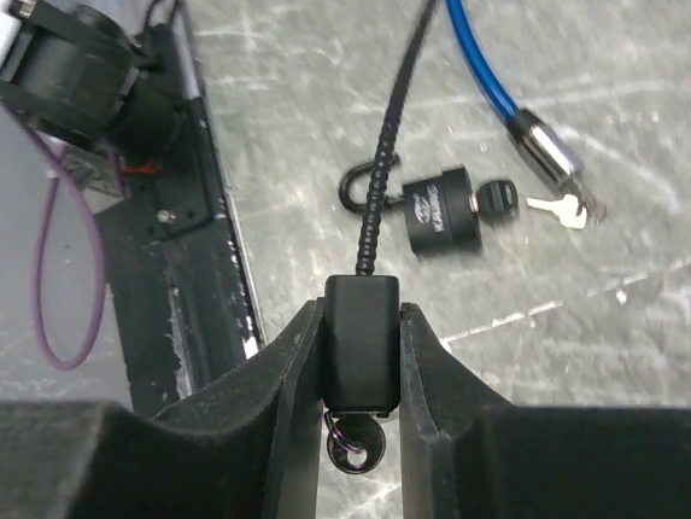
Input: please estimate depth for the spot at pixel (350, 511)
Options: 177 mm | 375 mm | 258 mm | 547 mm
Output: 375 mm
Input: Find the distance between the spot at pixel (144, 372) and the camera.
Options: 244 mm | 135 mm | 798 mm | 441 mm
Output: 441 mm
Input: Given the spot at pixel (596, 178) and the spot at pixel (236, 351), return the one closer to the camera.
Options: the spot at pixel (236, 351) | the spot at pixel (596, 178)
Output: the spot at pixel (596, 178)
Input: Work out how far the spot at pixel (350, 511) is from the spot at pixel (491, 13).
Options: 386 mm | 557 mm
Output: 386 mm
